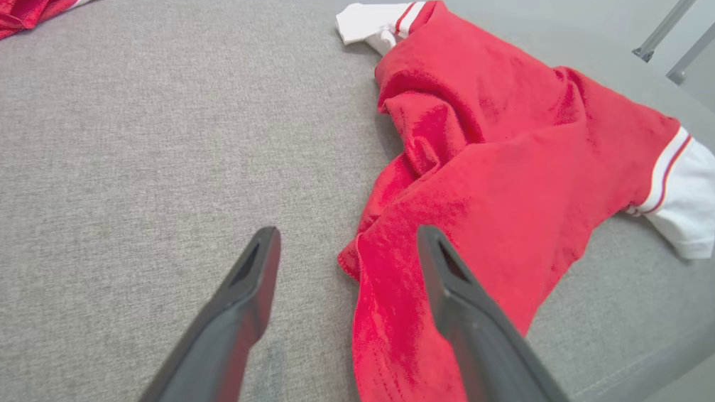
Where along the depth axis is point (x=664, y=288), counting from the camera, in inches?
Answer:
10.2 inches
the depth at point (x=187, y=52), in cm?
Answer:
26.5 centimetres
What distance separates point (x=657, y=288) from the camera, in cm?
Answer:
25.5 centimetres
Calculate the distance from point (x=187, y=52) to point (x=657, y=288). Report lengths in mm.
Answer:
398 millimetres
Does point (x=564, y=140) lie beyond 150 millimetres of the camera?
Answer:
yep
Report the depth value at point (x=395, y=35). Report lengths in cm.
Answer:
30.1 centimetres
